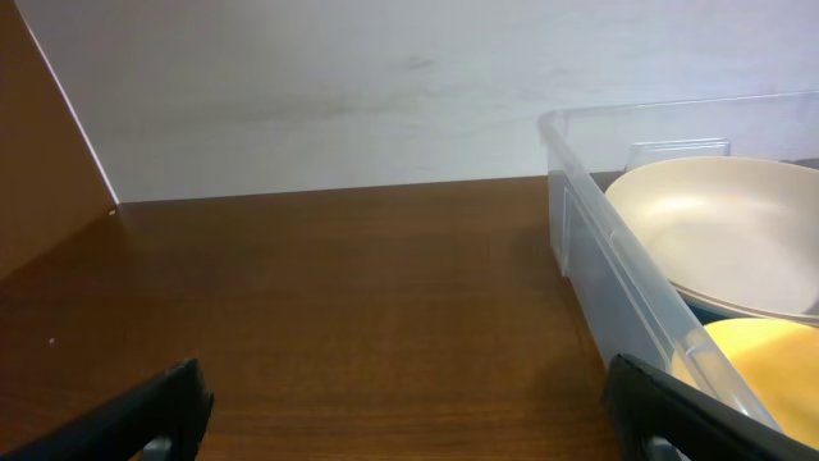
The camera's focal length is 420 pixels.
> Forward distance along the gripper's axis, fingertips to the container located at (607, 140)? (in cm)
32.3
> In image terms, is the container located at (607, 140) left of the end effector?
no
